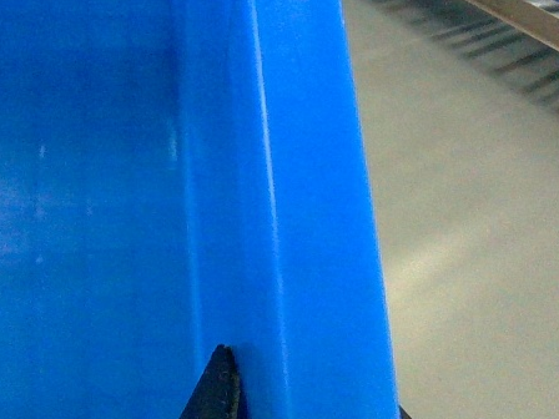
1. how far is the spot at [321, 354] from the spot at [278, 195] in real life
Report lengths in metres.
0.022
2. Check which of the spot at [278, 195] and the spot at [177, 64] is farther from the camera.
spot at [177, 64]
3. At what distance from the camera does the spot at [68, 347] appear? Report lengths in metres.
0.194
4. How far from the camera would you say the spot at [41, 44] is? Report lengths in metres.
0.235
